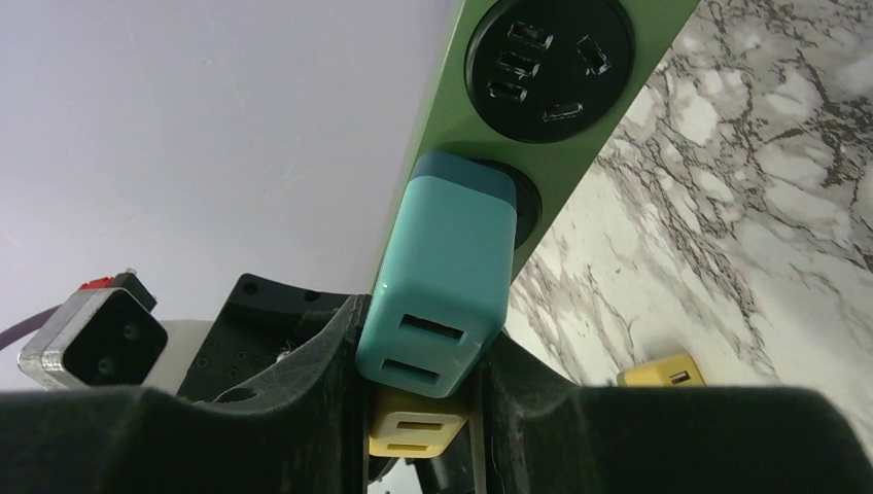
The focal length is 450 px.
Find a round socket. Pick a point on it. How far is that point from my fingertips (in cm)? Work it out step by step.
Where the fingertips would meet: pixel (423, 306), depth ≈ 14.9 cm
Round socket: pixel (550, 51), depth ≈ 8.6 cm
Ahead = object depth - fingertip depth = 8.6 - 14.9 = -6.3 cm
Right of the fingertips ≈ 2.7 cm
Down from the fingertips ≈ -5.7 cm
Total distance = √(ahead² + right² + down²) = √((-6.3)² + 2.7² + (-5.7)²) = 8.9 cm
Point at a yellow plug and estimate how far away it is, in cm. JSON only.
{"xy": [671, 371], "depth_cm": 24.3}
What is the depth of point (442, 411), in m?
0.11
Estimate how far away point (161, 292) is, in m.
0.57
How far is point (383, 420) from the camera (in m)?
0.12
